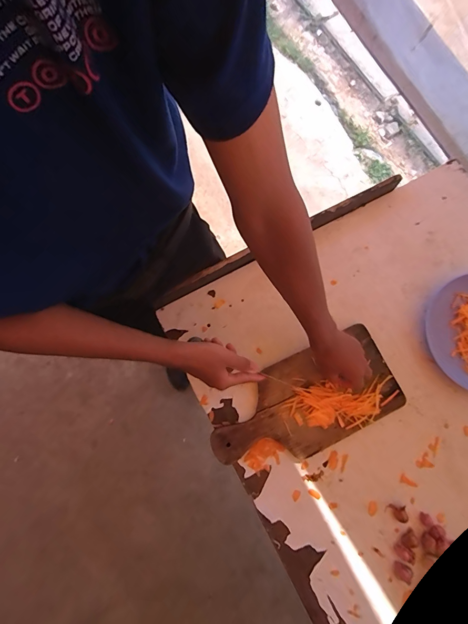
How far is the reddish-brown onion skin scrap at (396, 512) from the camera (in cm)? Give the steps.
Endpoints: (390, 503), (406, 523)
Physical size ≈ 4.4 cm
Size in the image = √((406 − 390)² + (523 − 503)²) = 26 px
Focal length ≈ 330 px
Depth = focal length × physical size ÷ size in the image = 330 × 4.4 ÷ 26 = 55.8 cm
